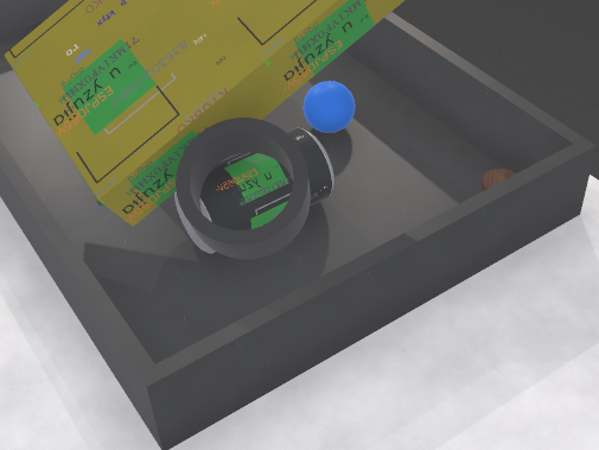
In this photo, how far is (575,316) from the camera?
68.5cm

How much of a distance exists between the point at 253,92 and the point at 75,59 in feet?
0.52

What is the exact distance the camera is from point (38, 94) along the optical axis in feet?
2.36

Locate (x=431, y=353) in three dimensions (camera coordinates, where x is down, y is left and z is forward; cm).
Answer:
(9.5, -9.7, 66.5)

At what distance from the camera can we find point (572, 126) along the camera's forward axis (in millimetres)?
2102

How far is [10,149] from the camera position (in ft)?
2.81

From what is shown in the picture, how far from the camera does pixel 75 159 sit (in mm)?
680

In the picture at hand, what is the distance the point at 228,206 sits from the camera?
0.70m

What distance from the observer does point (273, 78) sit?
67.5 centimetres

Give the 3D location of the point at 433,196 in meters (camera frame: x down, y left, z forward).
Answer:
(-0.025, -0.117, 0.784)

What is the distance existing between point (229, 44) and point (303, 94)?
0.775 ft

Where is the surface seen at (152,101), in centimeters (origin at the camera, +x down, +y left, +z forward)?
(-9.4, 11.2, 67.6)

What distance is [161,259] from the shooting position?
2.432 ft

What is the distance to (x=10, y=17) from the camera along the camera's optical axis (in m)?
1.00

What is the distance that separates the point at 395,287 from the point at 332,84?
245 mm
